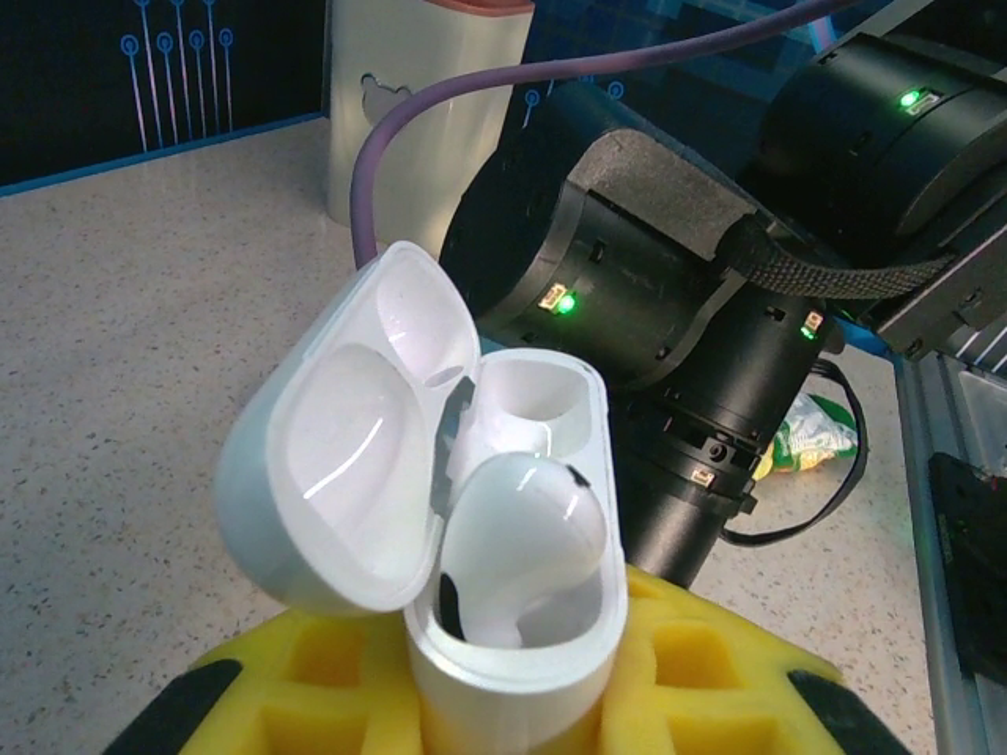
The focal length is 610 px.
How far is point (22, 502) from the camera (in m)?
0.284
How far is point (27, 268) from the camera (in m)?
0.412
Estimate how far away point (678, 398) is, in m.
0.189
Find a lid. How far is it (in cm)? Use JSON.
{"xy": [331, 522], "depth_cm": 5.5}
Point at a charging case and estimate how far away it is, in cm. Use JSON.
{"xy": [348, 456], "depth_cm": 6.1}
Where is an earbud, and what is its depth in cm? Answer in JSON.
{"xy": [526, 534], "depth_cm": 6.1}
